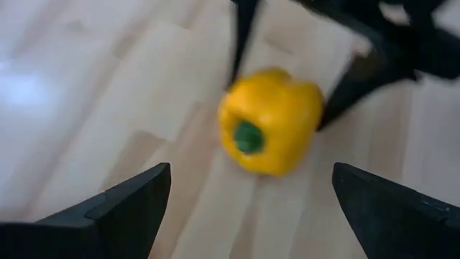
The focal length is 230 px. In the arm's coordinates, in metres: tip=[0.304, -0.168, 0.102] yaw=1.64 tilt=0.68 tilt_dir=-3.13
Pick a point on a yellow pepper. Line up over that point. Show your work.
Yellow pepper: pixel (272, 105)
Spot straight below the gripper: (238, 192)
Error right in the image: about 0.022 m
Error up in the image: about 0.060 m
Image right, in the arm's axes = (cos(yaw), sin(yaw)) = (cos(1.64), sin(1.64)) = (-0.069, 0.998)
Image up, in the arm's axes = (-sin(yaw), cos(yaw)) = (-0.998, -0.069)
Move = error right * image right + error up * image up = 0.022 * (-0.069, 0.998) + 0.060 * (-0.998, -0.069) = (-0.061, 0.018) m
Goal = tip + move = (0.304, -0.168) + (-0.061, 0.018) = (0.243, -0.150) m
Distance to move = sqrt((-0.061)^2 + 0.018^2) = 0.064 m
Lined up before the move (within 0.02 m)? 0.064 >= 0.02, so no
